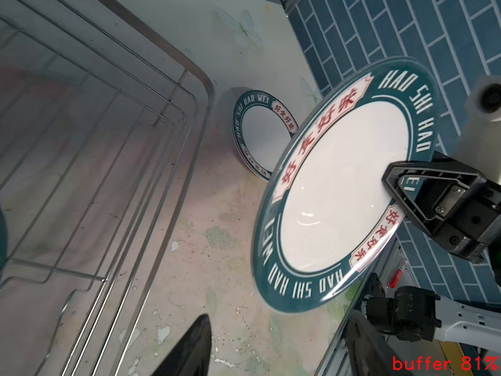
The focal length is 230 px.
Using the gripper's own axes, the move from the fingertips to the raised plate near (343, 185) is 1.8 inches to the right, 0.8 inches up and 3.1 inches forward.
